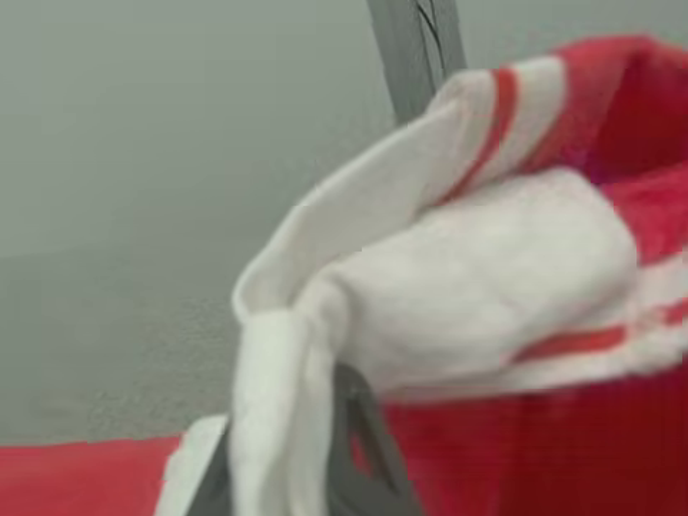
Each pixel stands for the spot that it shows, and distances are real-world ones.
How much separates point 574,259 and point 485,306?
1.6cm

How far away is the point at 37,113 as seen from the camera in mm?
803

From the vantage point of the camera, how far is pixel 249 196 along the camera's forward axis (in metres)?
0.763

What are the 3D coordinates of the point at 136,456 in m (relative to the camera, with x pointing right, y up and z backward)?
(-0.080, -0.076, -0.259)

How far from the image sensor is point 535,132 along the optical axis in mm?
116

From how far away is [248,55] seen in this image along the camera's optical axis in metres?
0.669

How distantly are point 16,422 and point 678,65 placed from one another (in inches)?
11.58

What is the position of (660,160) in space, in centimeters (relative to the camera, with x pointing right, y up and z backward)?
(5.5, 1.7, -12.6)

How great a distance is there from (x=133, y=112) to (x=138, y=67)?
0.052 metres

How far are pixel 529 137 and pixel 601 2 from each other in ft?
1.652

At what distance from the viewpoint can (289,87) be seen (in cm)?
67.4

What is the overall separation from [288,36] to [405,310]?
579 millimetres

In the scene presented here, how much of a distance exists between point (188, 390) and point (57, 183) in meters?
0.650

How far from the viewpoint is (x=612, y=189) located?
0.126 m

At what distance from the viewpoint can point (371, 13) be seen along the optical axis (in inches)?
24.14

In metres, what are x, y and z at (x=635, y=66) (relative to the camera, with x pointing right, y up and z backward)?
(0.046, 0.030, -0.117)

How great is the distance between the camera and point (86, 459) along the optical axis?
26.3 cm

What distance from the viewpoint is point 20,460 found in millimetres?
272
